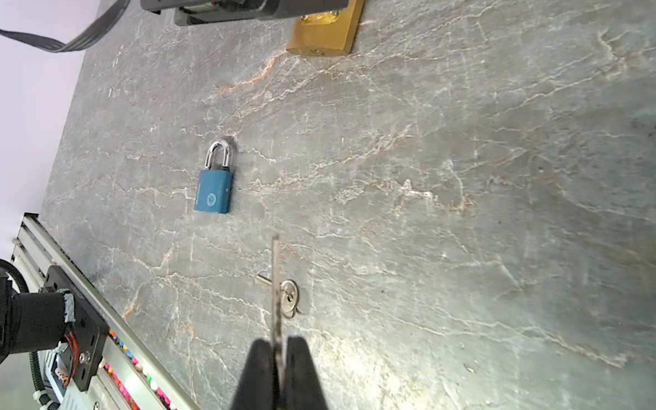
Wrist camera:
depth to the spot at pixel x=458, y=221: 213 mm
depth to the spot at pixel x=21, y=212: 617 mm
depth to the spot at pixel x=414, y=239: 225 mm
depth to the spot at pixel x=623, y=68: 180 mm
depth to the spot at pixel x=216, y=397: 76 mm
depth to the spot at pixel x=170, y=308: 345 mm
